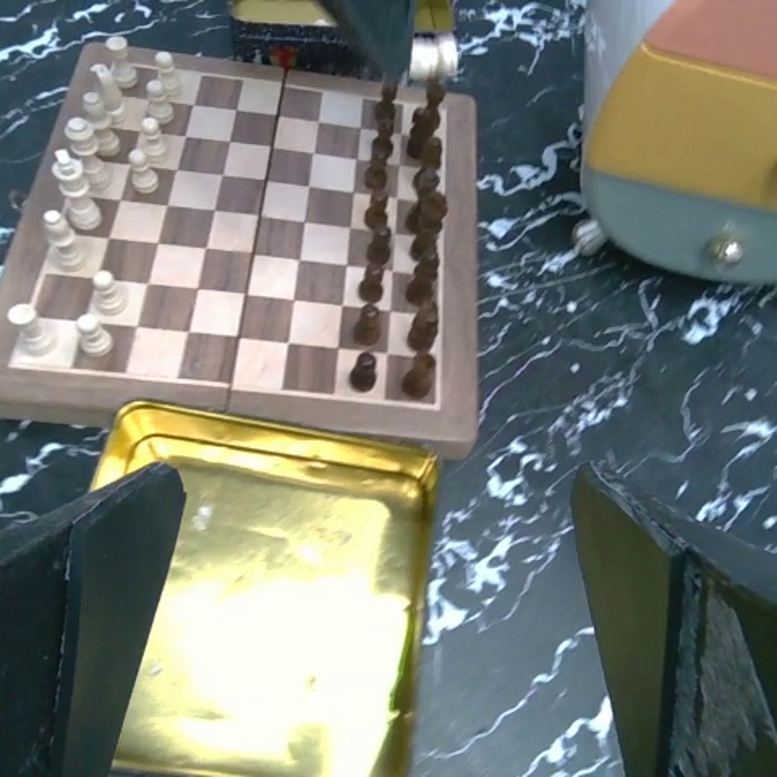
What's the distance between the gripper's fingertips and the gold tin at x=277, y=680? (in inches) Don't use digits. ten inches
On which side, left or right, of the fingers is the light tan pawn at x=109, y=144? left
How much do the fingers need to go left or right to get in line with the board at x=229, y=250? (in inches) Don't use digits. four inches to the left
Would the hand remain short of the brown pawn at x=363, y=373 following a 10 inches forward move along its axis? no
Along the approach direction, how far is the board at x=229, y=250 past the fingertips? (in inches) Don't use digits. eleven inches
